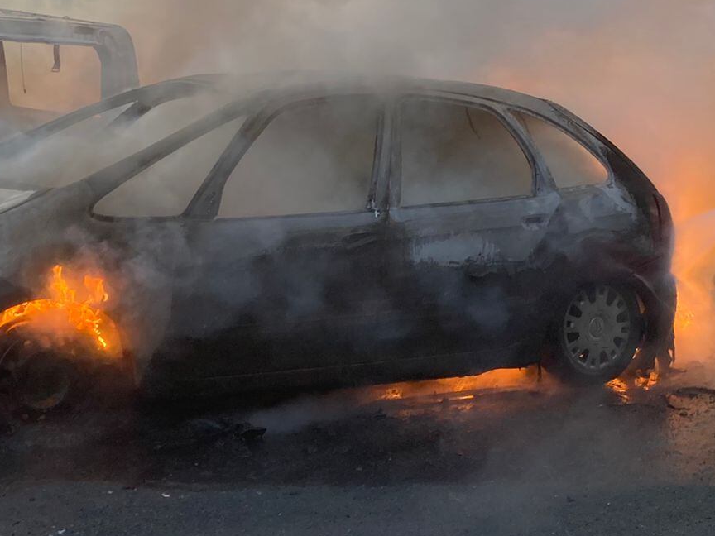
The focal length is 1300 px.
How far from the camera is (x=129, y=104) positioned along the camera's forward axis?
6.25 metres

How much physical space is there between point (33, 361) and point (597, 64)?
573 cm

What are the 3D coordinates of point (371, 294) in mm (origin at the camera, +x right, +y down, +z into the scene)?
(63, 109, 5638)

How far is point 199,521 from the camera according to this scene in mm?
4632

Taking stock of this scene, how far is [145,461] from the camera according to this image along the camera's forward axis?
17.0 feet

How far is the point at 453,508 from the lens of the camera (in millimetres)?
4813

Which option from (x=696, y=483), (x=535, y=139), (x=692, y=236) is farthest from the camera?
(x=692, y=236)

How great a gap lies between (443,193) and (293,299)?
34.4 inches

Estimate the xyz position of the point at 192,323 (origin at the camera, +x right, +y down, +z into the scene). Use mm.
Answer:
(-653, 217, 5315)

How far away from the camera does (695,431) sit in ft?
19.2

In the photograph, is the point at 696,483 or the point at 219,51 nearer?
the point at 696,483

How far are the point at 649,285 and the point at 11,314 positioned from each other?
3018 mm

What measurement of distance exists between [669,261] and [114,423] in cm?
282

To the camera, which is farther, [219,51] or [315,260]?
[219,51]

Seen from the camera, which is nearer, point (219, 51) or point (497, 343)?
point (497, 343)

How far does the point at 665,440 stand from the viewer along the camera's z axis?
224 inches

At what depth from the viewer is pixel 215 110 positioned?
18.4 ft

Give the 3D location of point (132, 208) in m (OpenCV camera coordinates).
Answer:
(-0.90, -0.25, 5.34)

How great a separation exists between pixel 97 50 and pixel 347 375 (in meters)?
3.08

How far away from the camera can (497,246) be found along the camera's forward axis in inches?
233

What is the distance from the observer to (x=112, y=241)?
5230 mm

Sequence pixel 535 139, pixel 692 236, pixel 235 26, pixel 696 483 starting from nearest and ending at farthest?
1. pixel 696 483
2. pixel 535 139
3. pixel 692 236
4. pixel 235 26

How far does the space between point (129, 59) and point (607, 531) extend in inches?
178
